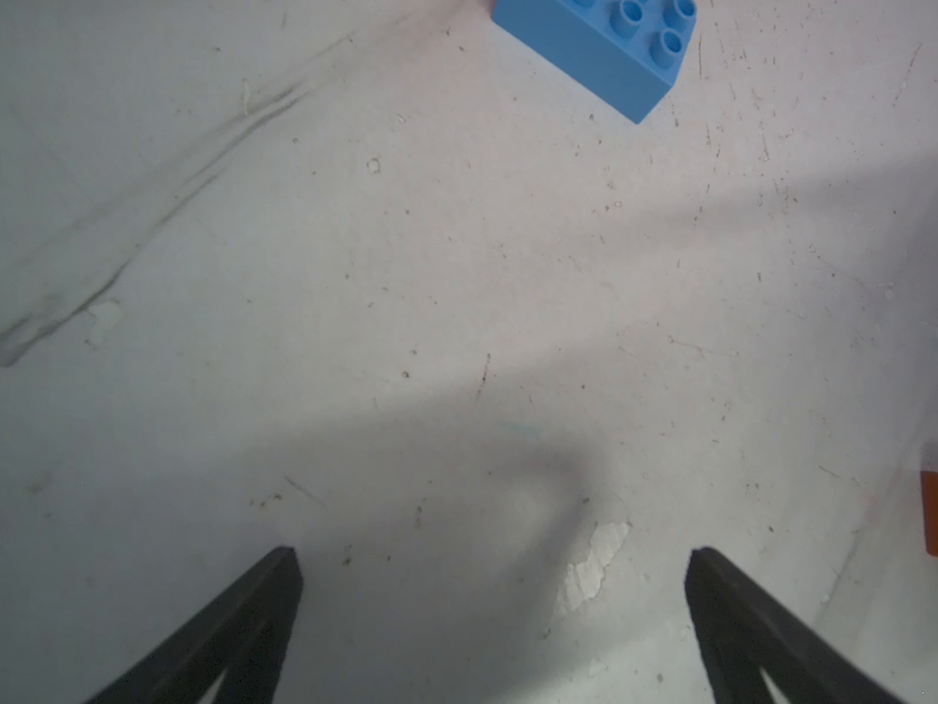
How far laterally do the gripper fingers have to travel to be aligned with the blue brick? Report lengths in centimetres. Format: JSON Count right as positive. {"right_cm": 3.7}
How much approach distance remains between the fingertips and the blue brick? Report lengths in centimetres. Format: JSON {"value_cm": 9.2}
